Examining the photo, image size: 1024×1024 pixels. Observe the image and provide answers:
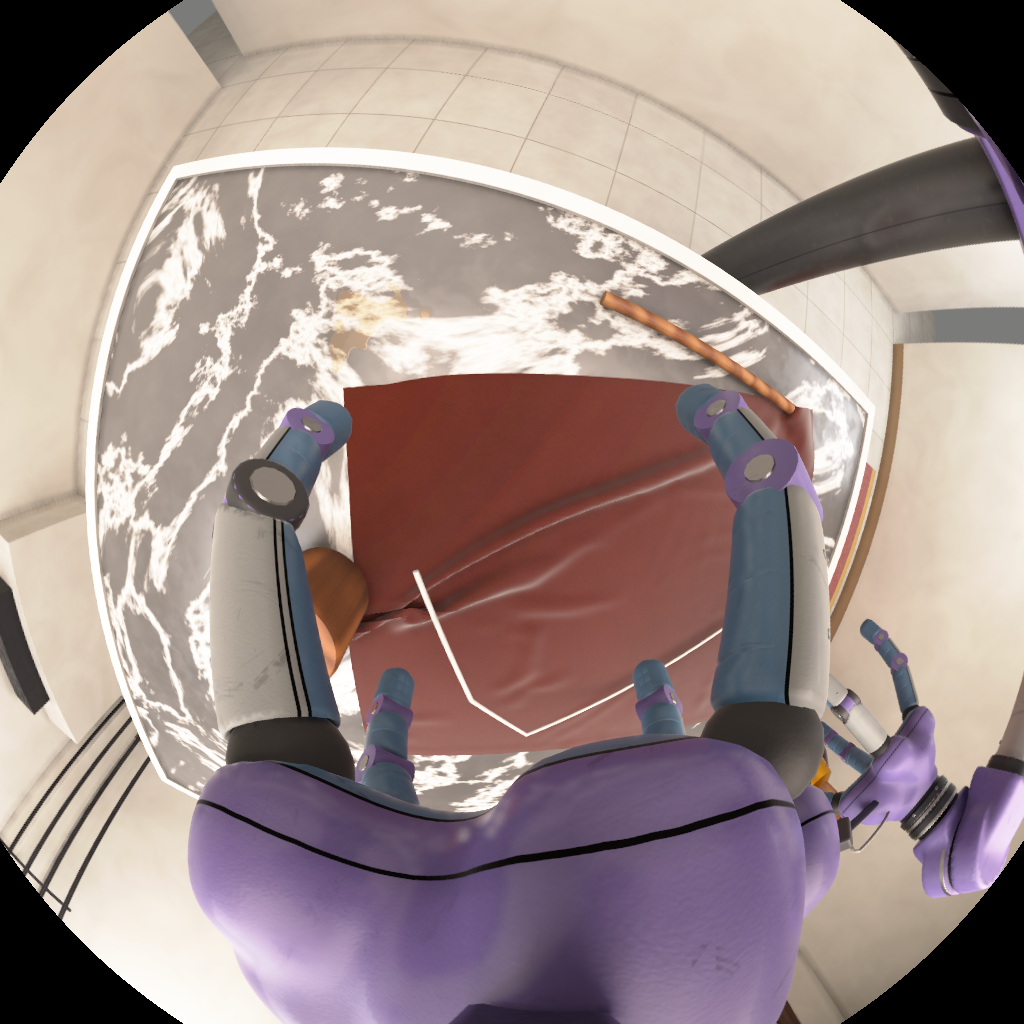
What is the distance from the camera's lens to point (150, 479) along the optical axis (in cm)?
28.2

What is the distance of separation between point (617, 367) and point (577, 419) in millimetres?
70

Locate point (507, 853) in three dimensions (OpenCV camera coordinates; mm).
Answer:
(0, 28, 21)

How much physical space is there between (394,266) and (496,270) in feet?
0.324

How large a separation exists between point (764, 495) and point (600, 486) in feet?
0.959

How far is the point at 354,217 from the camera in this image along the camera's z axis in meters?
0.262

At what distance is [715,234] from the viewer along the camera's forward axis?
0.999m

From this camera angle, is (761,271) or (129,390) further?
(761,271)

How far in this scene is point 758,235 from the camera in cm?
45.7

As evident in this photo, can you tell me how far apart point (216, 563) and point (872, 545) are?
2571 mm

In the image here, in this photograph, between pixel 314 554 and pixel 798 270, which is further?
pixel 798 270

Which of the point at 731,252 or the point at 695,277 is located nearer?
the point at 695,277

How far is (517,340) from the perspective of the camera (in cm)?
31.9

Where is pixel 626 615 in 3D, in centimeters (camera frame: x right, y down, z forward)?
(13.5, 12.2, 40.6)

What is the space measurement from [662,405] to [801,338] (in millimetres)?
271

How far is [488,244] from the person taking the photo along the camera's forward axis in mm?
291

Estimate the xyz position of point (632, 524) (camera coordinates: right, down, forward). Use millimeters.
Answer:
(129, 13, 379)

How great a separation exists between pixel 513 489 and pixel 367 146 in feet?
4.658

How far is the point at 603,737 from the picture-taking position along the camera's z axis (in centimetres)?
45.4

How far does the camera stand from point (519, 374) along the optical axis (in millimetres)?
326

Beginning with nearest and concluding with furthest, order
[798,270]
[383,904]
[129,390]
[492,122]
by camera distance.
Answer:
[383,904] → [129,390] → [798,270] → [492,122]

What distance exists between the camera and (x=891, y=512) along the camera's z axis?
51.23 inches

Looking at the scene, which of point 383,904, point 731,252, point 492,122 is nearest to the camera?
point 383,904
